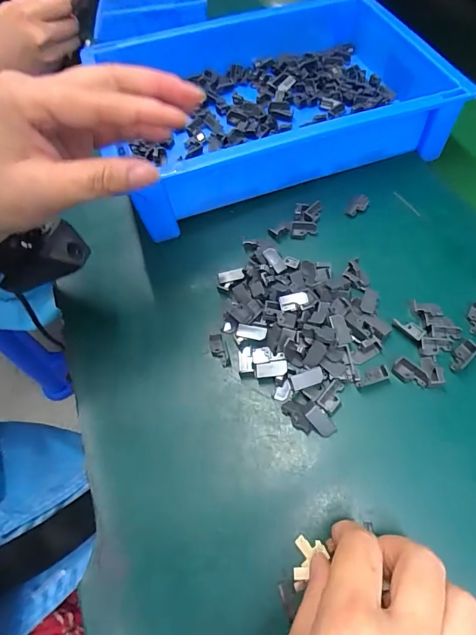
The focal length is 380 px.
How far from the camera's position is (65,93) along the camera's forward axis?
174 millimetres

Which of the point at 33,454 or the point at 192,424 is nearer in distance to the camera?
the point at 192,424

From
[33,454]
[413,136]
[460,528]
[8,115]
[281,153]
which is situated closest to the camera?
[8,115]

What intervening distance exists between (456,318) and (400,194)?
0.407 ft

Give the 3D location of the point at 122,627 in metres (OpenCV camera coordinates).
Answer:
(-0.058, 0.159, 0.221)

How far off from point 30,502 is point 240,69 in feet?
1.486

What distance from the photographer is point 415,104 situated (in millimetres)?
283

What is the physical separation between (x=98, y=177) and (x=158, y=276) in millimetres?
170

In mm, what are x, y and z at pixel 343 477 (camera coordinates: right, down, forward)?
(65, 94, 234)

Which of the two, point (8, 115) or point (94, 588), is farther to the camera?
point (94, 588)

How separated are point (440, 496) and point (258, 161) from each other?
0.254 meters

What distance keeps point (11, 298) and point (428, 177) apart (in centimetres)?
73.3

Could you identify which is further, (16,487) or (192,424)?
(16,487)

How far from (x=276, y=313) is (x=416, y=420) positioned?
11.2 cm

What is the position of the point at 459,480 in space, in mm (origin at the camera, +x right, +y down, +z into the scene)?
(132, 95, 225)

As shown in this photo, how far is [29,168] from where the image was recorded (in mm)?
181

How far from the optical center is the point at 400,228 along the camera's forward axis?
12.00 inches

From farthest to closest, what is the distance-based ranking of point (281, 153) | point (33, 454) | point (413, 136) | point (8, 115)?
point (33, 454), point (413, 136), point (281, 153), point (8, 115)

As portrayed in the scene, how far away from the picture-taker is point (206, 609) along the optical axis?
0.220 meters

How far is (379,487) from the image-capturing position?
23.0 centimetres

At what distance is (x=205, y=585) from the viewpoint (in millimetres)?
225

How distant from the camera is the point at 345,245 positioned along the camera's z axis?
30.3 centimetres

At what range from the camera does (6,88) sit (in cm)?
17.2
